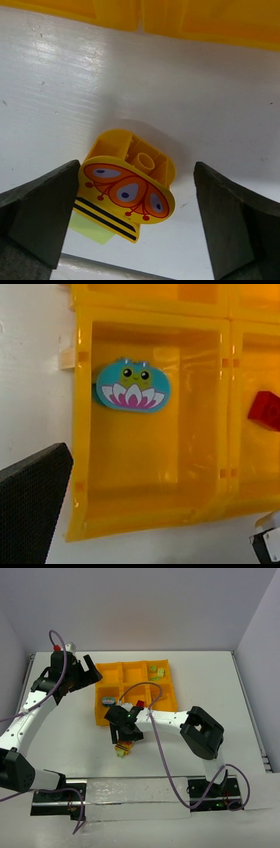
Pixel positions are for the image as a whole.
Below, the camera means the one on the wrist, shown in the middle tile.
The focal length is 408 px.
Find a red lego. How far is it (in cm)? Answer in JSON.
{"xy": [269, 410], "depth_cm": 40.7}
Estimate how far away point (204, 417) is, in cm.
33.7
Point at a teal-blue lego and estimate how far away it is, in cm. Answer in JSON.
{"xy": [132, 385], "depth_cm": 33.1}
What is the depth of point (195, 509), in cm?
34.7
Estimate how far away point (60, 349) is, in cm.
33.7
